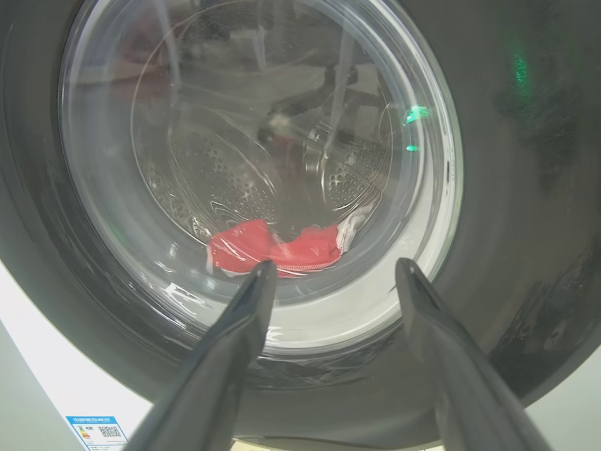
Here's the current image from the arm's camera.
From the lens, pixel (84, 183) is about 31.4 centimeters away.
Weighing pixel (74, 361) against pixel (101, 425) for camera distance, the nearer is pixel (74, 361).
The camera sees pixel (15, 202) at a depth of 27.7 centimeters.
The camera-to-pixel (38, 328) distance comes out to 36.3 centimeters.
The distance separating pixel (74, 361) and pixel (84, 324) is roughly 11.3 centimeters.
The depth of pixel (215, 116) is 33.5 centimeters.
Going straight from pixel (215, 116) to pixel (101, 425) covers 46.0 centimeters.
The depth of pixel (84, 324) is 31.8 centimeters.
